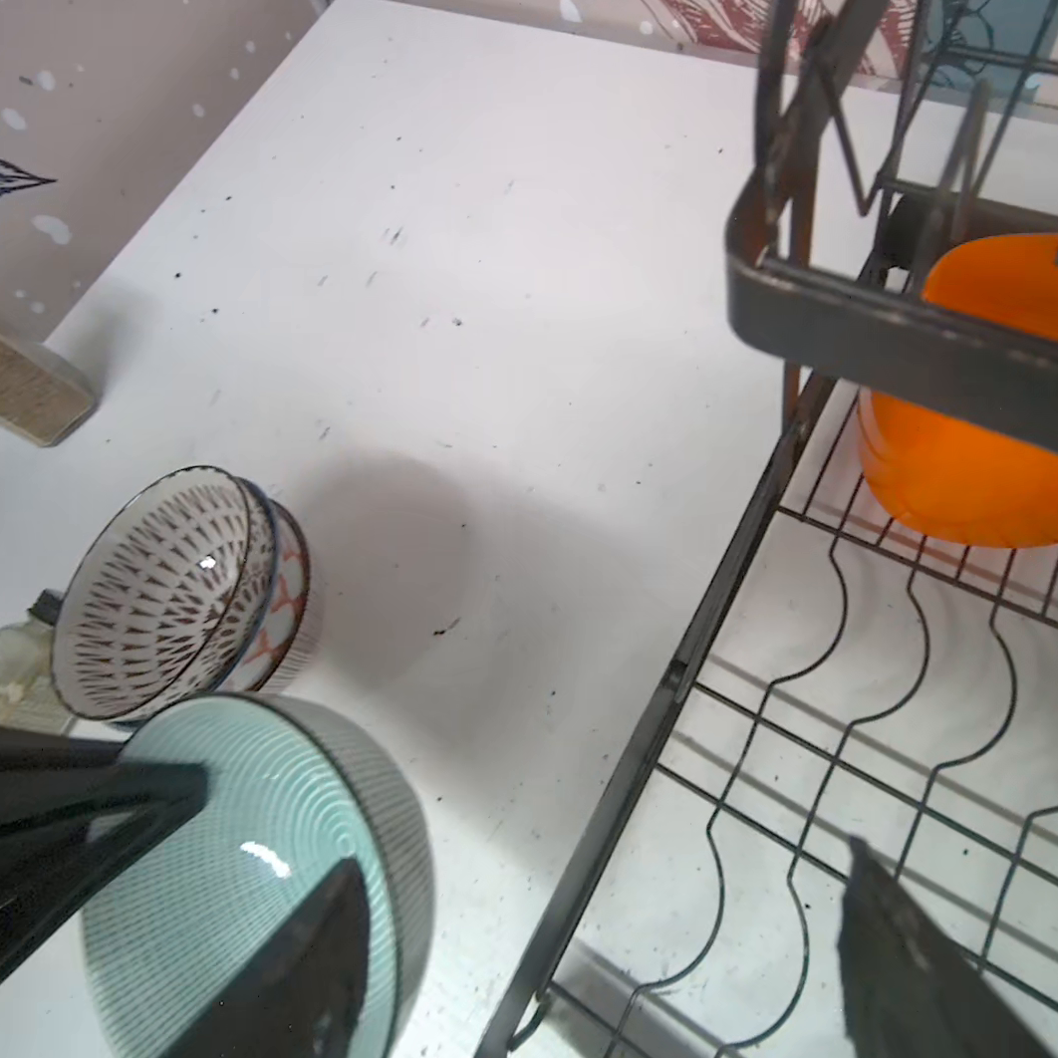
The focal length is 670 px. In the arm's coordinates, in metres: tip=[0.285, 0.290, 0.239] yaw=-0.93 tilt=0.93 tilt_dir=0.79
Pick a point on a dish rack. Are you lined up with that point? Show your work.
Dish rack: at (925, 696)
Spot straight below the gripper: (699, 864)
Error right in the picture ≈ 0.105 m
Error up in the picture ≈ 0.062 m
Picture right, in the arm's axes = (cos(yaw), sin(yaw)) = (cos(-0.93), sin(-0.93)) = (0.598, -0.802)
Picture up, in the arm's axes = (-sin(yaw), cos(yaw)) = (0.802, 0.598)
Move = error right × picture right + error up × picture up = 0.105 × (0.598, -0.802) + 0.062 × (0.802, 0.598) = (0.113, -0.047) m
Target = tip + move = (0.285, 0.290) + (0.113, -0.047) = (0.398, 0.243) m
Distance to move = √(0.113² + (-0.047)²) = 0.122 m
Lined up (within 0.02 m)? 0.122 ≥ 0.02, so no
